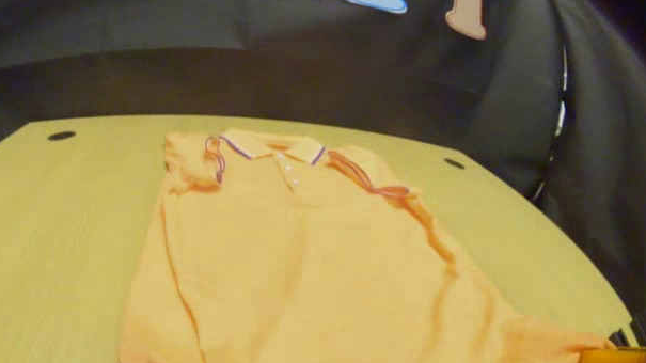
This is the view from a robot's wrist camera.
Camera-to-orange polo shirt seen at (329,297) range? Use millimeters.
270 millimeters

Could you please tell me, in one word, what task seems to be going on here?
Folding

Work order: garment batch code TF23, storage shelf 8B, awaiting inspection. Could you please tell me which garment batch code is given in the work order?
The garment batch code is TF23.

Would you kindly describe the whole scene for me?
A yellow-orange garment with a collar and buttons is spread out on a light wooden surface with dark round spots near its far corners. Behind it hangs dark, creased material, with parts of a blue shape and a brownish shape visible at the top. Something orange shows at the lower right edge, next to the fabric.

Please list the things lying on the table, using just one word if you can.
Shirt

